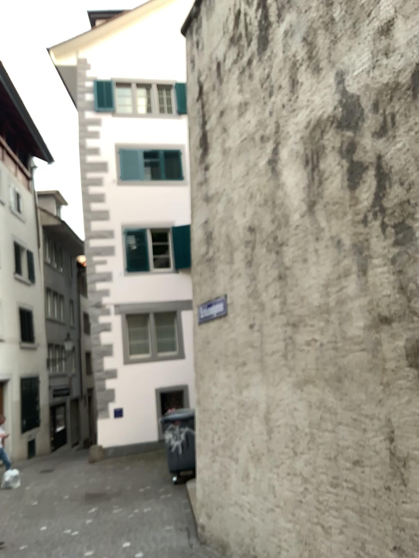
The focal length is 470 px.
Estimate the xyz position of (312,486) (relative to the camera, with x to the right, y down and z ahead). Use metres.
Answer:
(0.77, 1.58, 3.55)

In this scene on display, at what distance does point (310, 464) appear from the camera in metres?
3.58

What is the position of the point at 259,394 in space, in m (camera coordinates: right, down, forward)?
(0.46, 1.09, 4.38)

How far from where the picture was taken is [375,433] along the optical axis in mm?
2949

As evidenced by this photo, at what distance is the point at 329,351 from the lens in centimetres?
342

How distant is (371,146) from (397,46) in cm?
59

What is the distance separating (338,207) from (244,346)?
192 centimetres

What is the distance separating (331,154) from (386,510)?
7.82 feet

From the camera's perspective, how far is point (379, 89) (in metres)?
2.98

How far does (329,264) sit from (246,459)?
224 cm

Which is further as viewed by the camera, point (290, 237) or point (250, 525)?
point (250, 525)

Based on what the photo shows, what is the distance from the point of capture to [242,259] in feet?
16.0

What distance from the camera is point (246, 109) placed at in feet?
16.3

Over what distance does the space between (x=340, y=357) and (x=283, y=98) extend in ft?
7.62

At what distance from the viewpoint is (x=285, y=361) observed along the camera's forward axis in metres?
3.97

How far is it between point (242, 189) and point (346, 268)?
2001mm

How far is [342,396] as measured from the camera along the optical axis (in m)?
3.26

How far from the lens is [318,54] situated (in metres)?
3.64

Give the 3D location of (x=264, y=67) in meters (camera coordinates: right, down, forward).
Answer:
(0.52, -2.05, 4.59)
